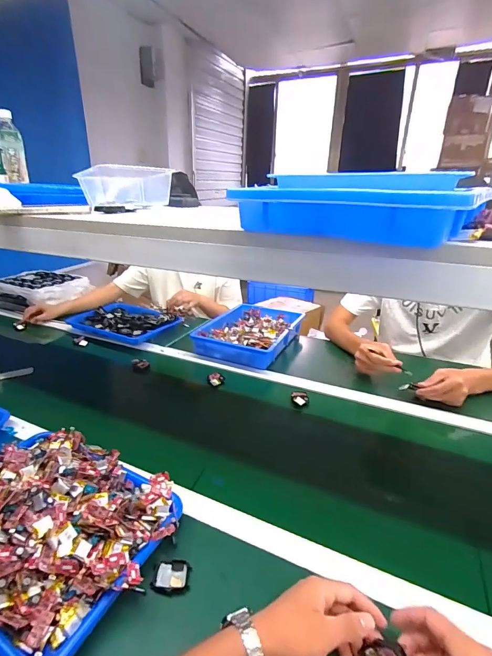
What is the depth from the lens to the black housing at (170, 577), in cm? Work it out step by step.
Opposite edges: (150, 582), (189, 582)
Actual size parallel to the image plane ≈ 4.9 cm
Size in pixels = 189 − 150 = 39 px
Focal length ≈ 360 px
Distance from the camera = focal length × actual size ÷ size in pixels = 360 × 4.9 ÷ 39 = 45.2 cm
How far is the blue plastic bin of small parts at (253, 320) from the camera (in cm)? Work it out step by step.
Opposite edges: (199, 326), (290, 344)
Actual size parallel to the image plane ≈ 29.5 cm
Size in pixels = √((290 − 199)² + (344 − 326)²) = 93 px
Distance from the camera = focal length × actual size ÷ size in pixels = 360 × 29.5 ÷ 93 = 114.2 cm
